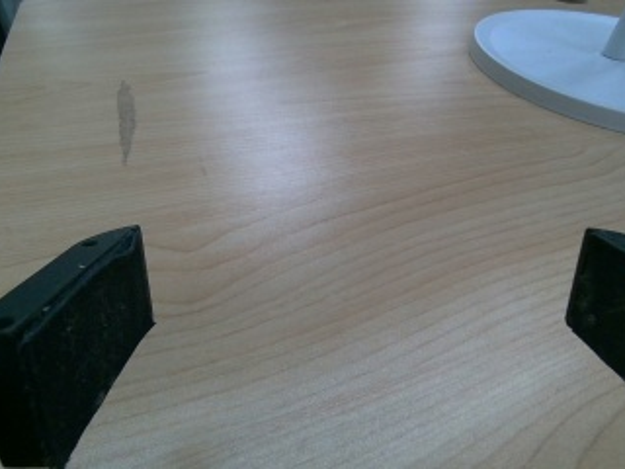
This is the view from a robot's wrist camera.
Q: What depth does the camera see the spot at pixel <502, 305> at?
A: It's 15.6 cm away.
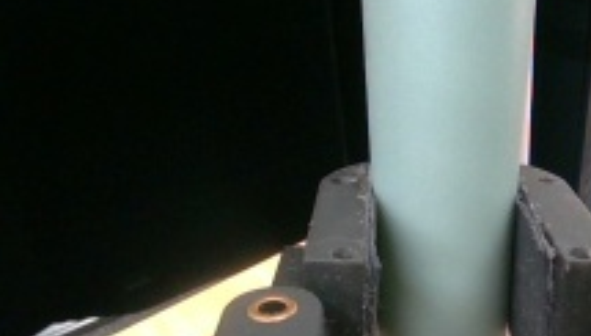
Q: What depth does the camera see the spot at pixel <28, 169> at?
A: It's 115.5 cm away.
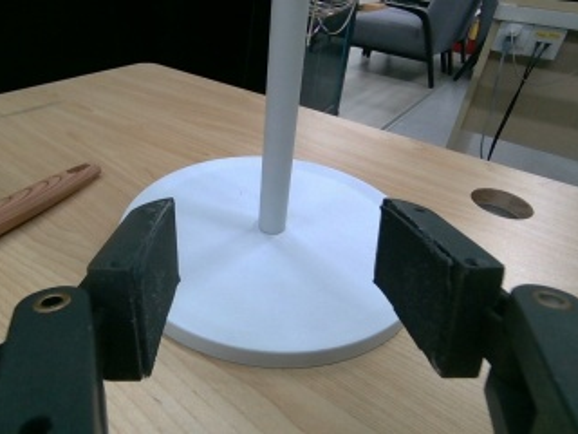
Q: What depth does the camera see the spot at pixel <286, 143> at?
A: It's 23.4 cm away.
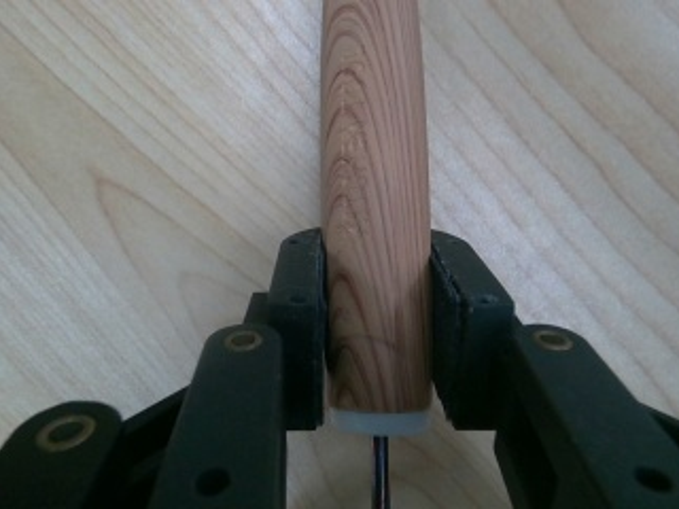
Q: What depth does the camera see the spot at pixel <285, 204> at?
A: It's 11.1 cm away.
